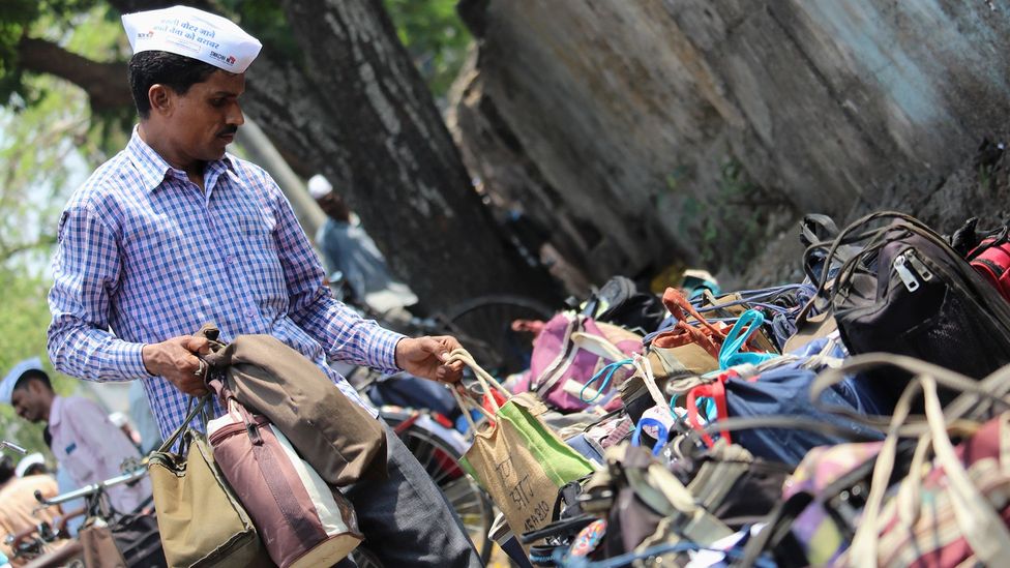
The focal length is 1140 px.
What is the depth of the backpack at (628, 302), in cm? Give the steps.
Endpoints: (593, 291), (660, 325)
Physical size: about 35.4 cm
Size in the image = sqrt((660 - 593)^2 + (325 - 291)^2) = 75 px
Distance = focal length * physical size / size in the image = 1140 * 35.4 / 75 = 538.1 cm
